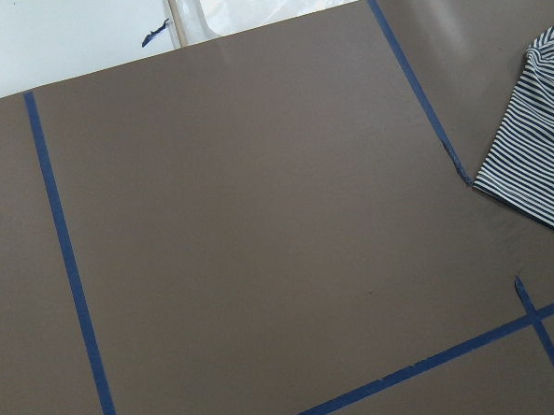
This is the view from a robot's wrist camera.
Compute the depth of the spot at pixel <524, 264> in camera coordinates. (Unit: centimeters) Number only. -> 43.7
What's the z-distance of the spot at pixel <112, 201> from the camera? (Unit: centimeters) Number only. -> 43.4
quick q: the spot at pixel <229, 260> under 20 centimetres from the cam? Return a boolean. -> False
